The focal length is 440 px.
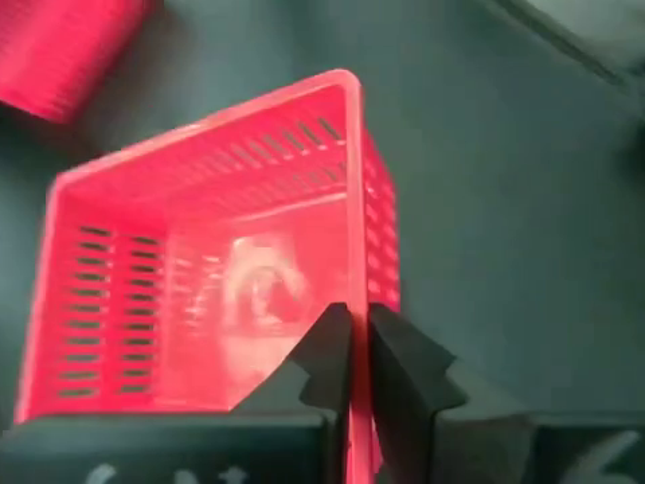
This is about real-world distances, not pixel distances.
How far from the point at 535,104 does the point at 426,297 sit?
0.410ft

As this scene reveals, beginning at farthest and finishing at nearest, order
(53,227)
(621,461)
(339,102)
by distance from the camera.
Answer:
(53,227)
(339,102)
(621,461)

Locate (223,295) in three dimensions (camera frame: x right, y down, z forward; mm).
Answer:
(-44, 24, 194)

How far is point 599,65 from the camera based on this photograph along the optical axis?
24.1 centimetres

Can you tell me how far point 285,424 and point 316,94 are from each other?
111 millimetres

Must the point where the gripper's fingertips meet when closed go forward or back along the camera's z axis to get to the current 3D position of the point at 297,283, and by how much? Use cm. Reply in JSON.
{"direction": "forward", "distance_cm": 7.1}

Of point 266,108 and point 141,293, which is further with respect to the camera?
point 141,293

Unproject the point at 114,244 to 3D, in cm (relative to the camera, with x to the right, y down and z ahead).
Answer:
(-9.3, 0.1, 19.4)

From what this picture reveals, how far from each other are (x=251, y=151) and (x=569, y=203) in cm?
16.8

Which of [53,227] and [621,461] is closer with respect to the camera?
[621,461]

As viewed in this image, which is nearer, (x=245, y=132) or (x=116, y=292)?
(x=245, y=132)

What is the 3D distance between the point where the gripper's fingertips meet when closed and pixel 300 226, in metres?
0.084

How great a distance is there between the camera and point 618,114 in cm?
23.2

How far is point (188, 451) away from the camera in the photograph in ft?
0.117

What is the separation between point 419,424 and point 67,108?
332mm

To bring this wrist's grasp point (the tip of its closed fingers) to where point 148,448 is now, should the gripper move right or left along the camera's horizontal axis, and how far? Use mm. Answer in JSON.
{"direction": "left", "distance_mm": 23}

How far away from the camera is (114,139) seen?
291 mm

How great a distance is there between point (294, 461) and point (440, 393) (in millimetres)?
33

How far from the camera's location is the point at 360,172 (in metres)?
0.113

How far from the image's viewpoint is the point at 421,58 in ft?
0.865

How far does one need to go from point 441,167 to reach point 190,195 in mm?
137

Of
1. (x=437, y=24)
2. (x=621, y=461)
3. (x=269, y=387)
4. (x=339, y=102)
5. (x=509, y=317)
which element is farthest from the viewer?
(x=437, y=24)

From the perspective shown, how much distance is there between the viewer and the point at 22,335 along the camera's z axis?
26.4 centimetres

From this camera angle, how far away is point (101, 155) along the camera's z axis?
290 mm

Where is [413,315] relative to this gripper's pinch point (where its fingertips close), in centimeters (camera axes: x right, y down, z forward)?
(3.8, 1.8, 11.5)

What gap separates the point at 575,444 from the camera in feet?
0.117

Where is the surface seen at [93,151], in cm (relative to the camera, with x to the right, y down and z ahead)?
(-15.5, -6.1, 29.2)
